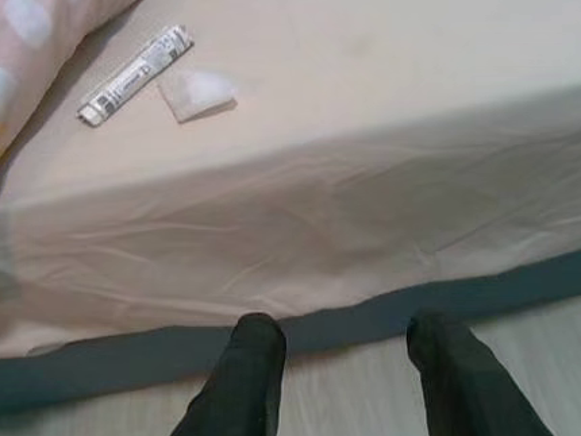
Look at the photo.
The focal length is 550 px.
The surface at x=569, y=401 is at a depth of 69.7 centimeters.
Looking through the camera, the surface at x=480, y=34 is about 53.0 centimeters away.
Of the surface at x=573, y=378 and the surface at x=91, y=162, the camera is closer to the surface at x=91, y=162.
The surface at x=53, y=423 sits 83.3 centimeters from the camera.
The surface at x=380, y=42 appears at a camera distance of 54.8 centimeters.
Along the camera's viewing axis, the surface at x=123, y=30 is 62.5 centimeters out.
